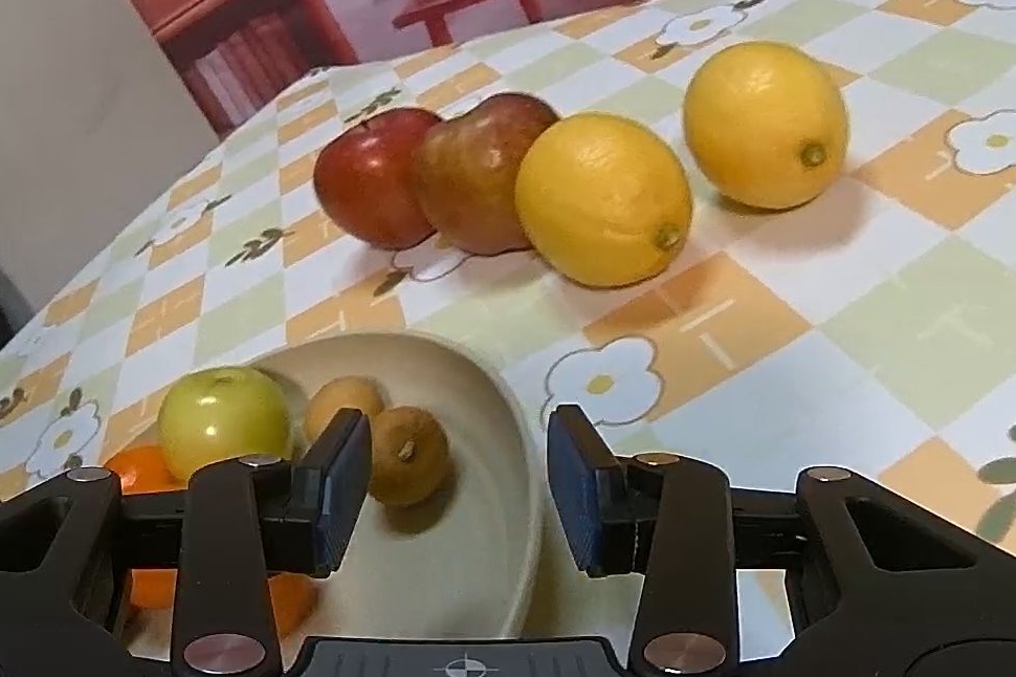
So if the resting lemon at (599, 187) were to go to where the bowl at (448, 565) is, what's that move in the camera's left/right, up/down and forward/back? Answer in centimetres. Use signs: + is right and down and forward.
[-4.6, 10.3, -4.4]

Is the resting lemon narrow enough for the fingers, given they open to 4.4 centimeters?
No

